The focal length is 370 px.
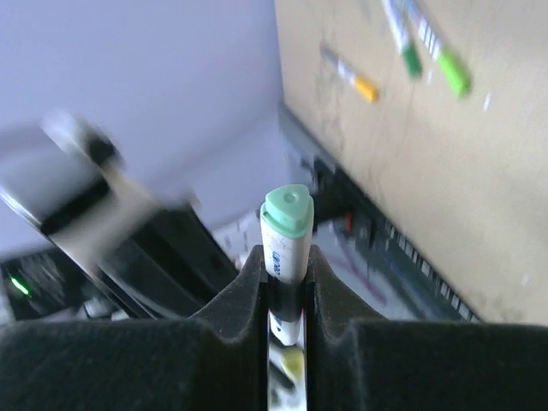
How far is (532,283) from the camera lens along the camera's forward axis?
31.8 centimetres

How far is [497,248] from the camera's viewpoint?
34.5 cm

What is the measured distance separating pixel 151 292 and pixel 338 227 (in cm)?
55.9

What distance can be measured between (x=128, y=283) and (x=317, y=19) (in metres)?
0.473

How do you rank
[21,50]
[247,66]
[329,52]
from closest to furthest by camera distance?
[329,52], [21,50], [247,66]

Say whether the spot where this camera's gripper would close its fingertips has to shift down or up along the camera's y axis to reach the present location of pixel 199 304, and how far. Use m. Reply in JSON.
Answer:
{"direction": "down", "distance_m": 0.037}

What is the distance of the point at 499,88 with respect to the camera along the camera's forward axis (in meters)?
0.284

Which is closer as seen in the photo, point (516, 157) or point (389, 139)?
point (516, 157)

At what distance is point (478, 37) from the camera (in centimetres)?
28.6

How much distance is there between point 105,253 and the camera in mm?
202

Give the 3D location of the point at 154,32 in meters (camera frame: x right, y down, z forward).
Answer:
(-0.204, -0.296, 0.642)

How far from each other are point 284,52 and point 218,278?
1.929 feet

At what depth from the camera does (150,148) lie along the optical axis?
2.546 ft

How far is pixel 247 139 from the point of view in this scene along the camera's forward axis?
85.0 centimetres

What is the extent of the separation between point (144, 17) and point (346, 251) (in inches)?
21.71

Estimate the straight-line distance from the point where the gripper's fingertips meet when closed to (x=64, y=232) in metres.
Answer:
0.131

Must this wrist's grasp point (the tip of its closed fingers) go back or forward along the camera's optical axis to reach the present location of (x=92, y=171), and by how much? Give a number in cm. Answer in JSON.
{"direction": "forward", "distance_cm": 5.2}

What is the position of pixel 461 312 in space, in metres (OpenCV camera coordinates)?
(0.226, 0.128, 0.431)

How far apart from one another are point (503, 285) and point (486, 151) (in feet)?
0.452

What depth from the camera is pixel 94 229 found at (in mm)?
207

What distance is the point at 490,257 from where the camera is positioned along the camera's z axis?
1.174ft

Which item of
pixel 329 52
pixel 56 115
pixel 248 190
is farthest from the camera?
pixel 248 190

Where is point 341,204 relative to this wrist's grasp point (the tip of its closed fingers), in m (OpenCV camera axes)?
(0.108, -0.020, 0.473)

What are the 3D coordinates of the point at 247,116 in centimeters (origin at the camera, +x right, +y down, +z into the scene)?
(-5.8, -19.4, 80.9)

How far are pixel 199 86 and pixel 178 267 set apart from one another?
58.9cm

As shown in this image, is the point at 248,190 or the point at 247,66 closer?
the point at 247,66

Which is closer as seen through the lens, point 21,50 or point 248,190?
point 21,50
